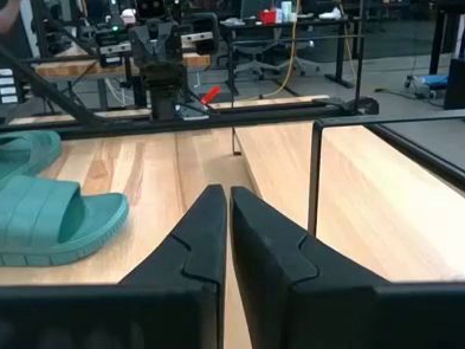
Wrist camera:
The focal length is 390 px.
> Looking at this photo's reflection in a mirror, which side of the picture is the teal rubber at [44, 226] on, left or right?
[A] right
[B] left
[A] right
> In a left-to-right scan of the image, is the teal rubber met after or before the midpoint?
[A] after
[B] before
[B] before
